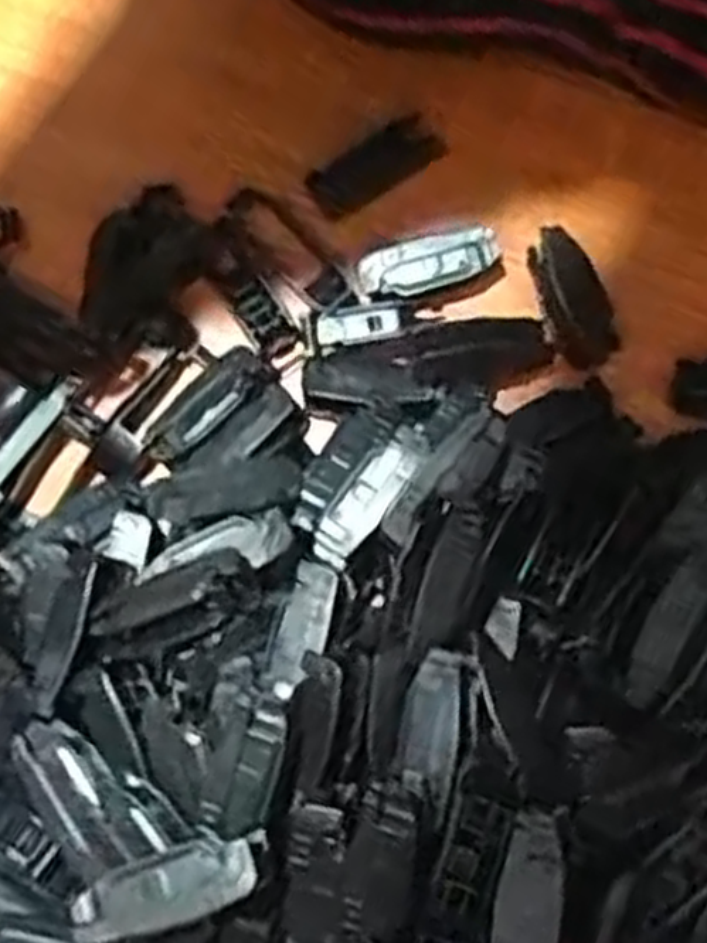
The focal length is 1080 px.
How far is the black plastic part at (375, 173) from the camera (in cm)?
39.2
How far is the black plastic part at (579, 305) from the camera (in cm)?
37.6
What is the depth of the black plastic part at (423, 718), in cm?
29.7
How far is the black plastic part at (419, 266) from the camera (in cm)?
37.7
